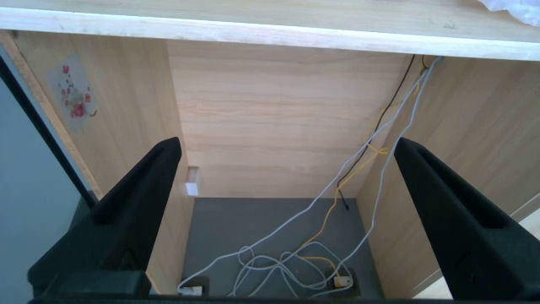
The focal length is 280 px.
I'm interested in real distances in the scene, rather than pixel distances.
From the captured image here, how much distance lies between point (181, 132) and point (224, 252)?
0.487 metres

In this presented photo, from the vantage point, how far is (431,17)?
0.947ft

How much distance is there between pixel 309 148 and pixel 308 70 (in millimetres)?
317

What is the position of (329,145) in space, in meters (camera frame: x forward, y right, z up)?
(1.054, 0.217, 0.052)

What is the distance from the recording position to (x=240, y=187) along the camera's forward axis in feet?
3.924

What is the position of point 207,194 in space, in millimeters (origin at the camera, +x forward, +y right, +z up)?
(1216, -268, -149)

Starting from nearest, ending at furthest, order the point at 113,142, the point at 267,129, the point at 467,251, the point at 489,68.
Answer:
the point at 467,251 → the point at 113,142 → the point at 489,68 → the point at 267,129

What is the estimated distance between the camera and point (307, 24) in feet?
0.759

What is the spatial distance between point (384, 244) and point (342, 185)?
27.9 cm

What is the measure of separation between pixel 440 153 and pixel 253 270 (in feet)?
2.424

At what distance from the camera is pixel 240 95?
2.856 ft

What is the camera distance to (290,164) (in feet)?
3.648

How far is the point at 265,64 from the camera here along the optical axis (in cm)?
80.3

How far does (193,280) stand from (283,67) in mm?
796

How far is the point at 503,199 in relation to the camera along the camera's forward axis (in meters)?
0.606

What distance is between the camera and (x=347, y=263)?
1.113 m

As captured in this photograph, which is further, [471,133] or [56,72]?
[471,133]

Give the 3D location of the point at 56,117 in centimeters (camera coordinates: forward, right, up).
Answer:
(30.8, -23.3, 4.6)

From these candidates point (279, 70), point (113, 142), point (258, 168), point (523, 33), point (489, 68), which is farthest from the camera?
point (258, 168)

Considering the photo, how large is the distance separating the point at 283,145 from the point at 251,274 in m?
0.490

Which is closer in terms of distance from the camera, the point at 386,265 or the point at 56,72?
the point at 56,72

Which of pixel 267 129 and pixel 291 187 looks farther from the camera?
pixel 291 187

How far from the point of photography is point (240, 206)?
4.004 feet
